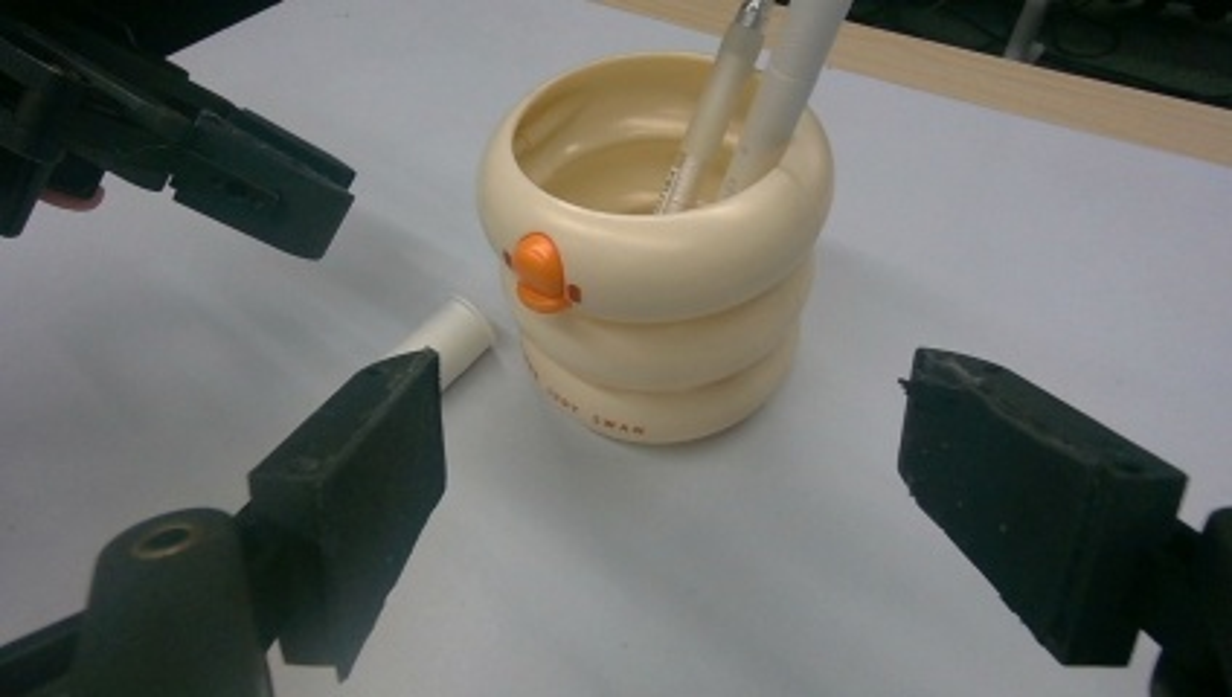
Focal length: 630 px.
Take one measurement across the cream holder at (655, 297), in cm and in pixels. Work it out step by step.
Actual size ~ 12.3 cm
Opposite edges: (655, 56), (655, 439)
Apparent size = 439 - 56 = 383 px
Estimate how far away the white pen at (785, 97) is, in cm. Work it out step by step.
Actual size ~ 1.1 cm
Opposite edges: (761, 87), (803, 106)
Apparent size = sqrt((803 - 761)**2 + (106 - 87)**2) = 46 px
Depth = focal length * actual size / apparent size = 630 * 1.1 / 46 = 15.1 cm
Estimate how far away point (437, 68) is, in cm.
40.5
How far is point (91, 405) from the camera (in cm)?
25.5
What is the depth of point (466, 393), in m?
0.244
